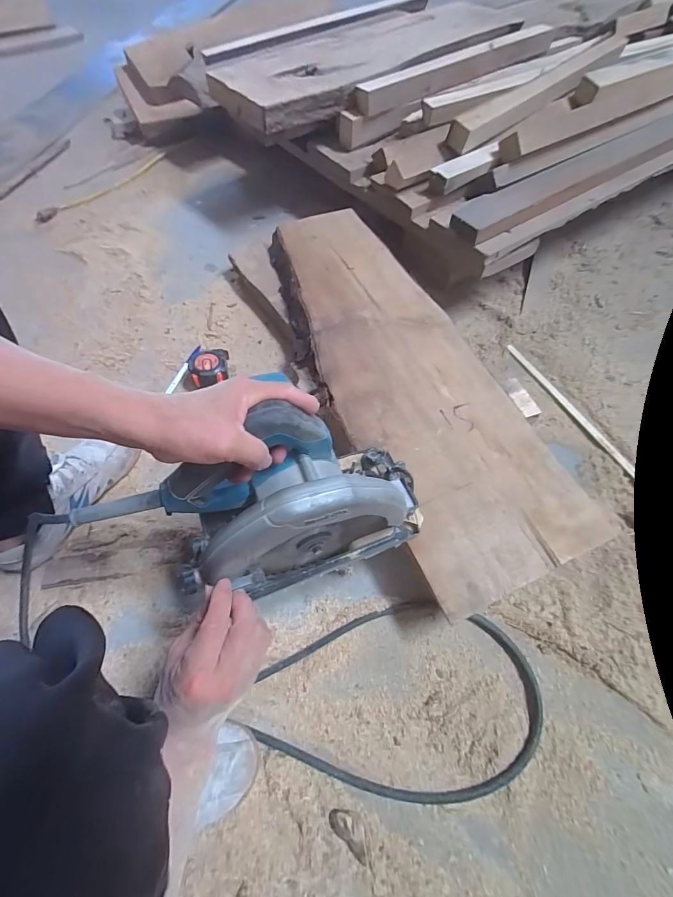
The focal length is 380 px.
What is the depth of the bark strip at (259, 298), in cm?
75.4
